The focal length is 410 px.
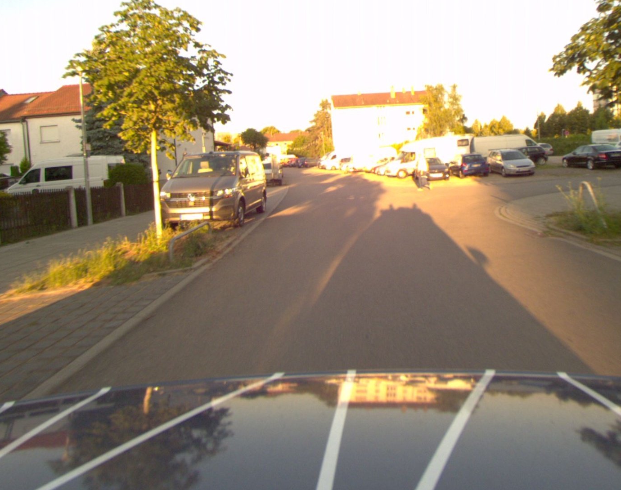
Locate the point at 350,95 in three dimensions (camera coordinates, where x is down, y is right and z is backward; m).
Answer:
(-27.12, 7.44, -70.43)

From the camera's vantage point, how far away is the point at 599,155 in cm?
2057

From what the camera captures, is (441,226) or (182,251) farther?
(441,226)

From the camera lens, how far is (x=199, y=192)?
9.73 metres

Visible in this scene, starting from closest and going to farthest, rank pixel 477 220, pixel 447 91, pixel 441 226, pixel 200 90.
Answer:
1. pixel 200 90
2. pixel 441 226
3. pixel 477 220
4. pixel 447 91

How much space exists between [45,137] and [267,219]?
28.0 m

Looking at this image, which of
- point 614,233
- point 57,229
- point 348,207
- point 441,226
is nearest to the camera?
point 614,233

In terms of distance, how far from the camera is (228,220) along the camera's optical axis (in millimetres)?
9805

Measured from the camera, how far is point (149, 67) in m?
6.07

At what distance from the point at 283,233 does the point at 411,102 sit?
206 feet

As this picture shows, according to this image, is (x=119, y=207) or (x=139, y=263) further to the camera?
(x=119, y=207)

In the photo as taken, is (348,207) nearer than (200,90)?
No

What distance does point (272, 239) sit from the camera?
30.8ft

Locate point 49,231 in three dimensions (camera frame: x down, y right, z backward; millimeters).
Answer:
(-450, -6611, -11430)

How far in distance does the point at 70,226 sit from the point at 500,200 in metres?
13.3

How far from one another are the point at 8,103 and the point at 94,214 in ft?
98.9

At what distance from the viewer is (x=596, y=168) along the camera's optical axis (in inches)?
832

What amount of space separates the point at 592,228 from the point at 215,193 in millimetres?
7819

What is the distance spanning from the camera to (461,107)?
54837 mm

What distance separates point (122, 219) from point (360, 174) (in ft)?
89.3

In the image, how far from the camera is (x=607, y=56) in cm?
610

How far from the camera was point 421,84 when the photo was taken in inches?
2291

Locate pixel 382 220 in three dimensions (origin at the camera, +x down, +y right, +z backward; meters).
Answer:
(-0.70, 2.04, -11.19)
